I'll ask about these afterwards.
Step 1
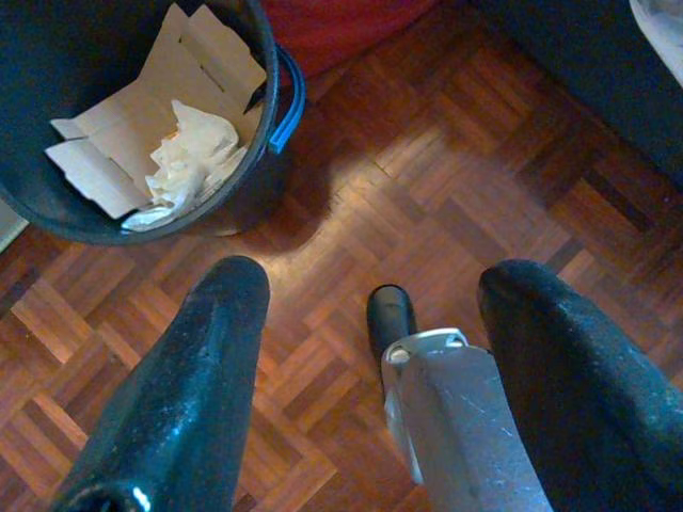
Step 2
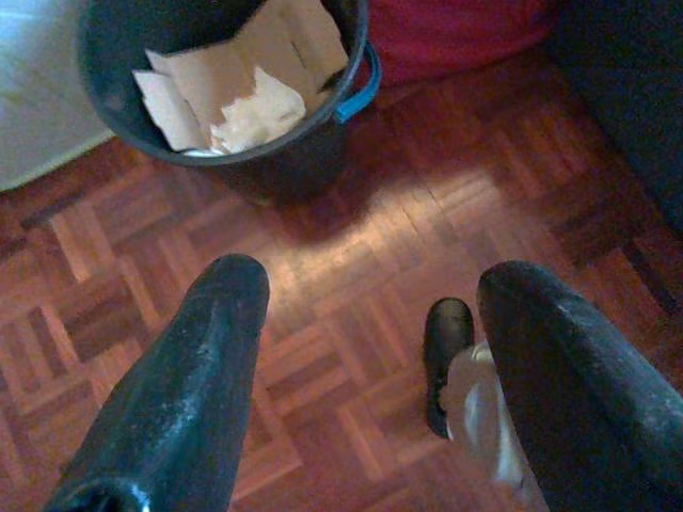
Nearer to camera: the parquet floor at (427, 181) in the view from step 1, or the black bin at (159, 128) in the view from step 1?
The black bin.
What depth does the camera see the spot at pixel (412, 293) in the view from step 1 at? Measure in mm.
631 mm.
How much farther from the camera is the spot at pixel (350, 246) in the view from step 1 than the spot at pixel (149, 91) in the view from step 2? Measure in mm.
151 mm.
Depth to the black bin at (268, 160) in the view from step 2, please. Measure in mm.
409 mm.
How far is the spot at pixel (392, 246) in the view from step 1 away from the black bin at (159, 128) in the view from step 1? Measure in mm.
350 mm.
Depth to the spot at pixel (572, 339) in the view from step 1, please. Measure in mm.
67 mm.
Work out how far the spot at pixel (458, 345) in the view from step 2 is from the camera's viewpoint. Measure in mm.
570 mm.
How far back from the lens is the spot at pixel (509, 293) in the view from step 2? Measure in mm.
88 mm.
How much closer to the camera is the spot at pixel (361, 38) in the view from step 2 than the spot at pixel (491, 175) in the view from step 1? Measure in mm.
230 mm.
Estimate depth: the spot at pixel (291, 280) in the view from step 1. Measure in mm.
641 mm.
